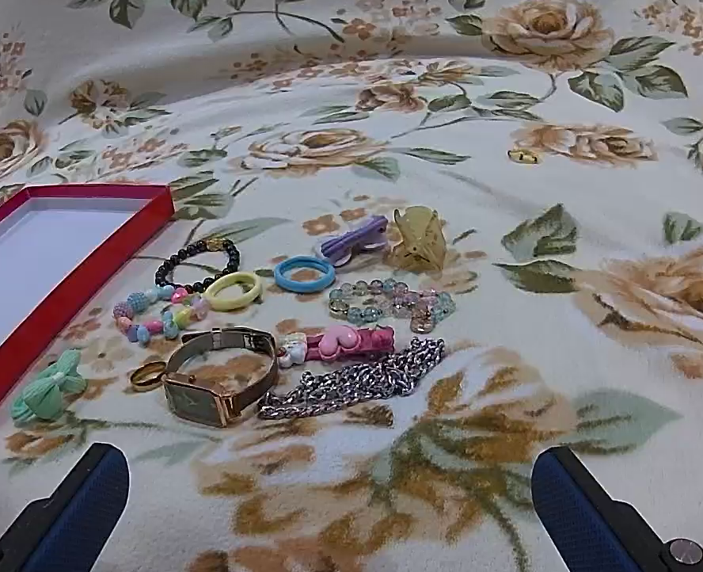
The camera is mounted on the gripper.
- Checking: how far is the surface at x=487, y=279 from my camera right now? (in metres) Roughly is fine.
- It's 0.29 m away.
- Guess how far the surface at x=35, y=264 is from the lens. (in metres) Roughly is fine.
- Roughly 0.37 m.
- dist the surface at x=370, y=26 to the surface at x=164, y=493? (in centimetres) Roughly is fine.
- Best guess: 65 cm.
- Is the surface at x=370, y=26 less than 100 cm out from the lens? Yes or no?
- Yes
